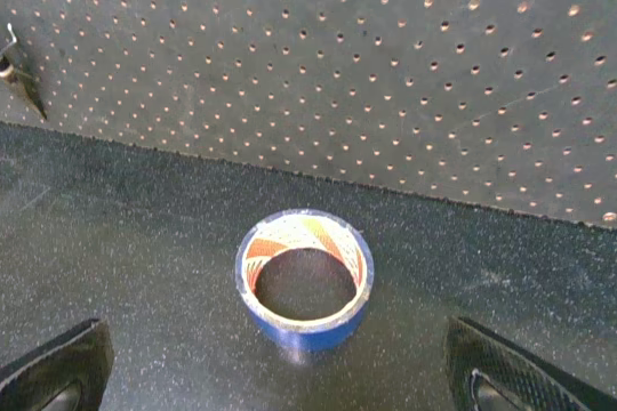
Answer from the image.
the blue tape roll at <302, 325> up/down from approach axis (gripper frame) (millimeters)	down 95
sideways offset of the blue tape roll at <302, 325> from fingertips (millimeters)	right 13
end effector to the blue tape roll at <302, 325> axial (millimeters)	92
